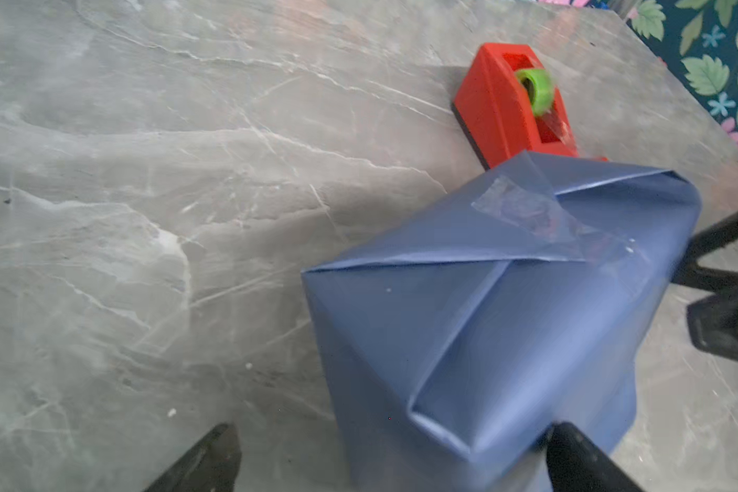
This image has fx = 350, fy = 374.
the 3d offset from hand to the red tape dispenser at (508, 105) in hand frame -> Shift 10 cm right, 5 cm up and 26 cm forward.
